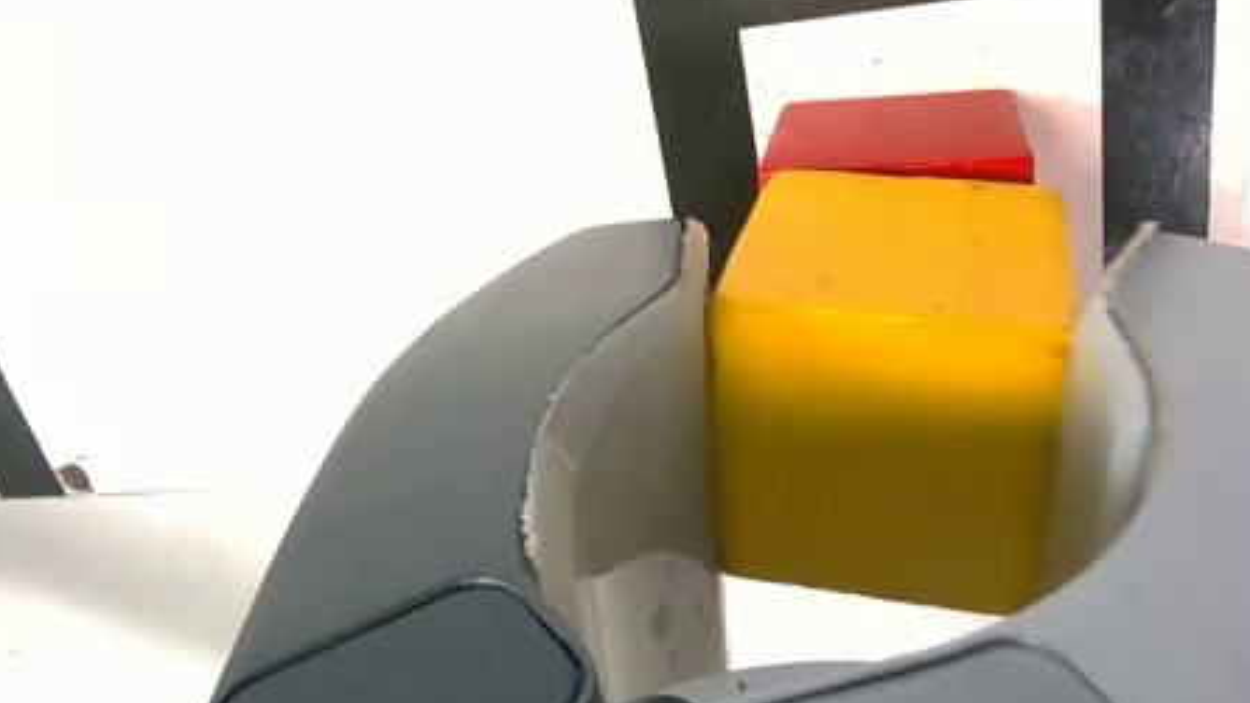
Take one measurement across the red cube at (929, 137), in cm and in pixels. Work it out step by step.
True span ≈ 3.9 cm
Endpoints: (772, 137), (1027, 137)
Span in the image = 1027 - 772 = 255 px
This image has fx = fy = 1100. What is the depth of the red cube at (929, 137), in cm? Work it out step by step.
Distance = focal length × true span / span in the image = 1100 × 3.9 / 255 = 16.8 cm
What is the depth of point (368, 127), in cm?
21.4
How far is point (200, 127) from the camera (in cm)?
22.0
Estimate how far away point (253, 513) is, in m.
0.265
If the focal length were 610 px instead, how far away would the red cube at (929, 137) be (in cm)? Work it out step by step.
Distance = focal length × true span / span in the image = 610 × 3.9 / 255 = 9.3 cm
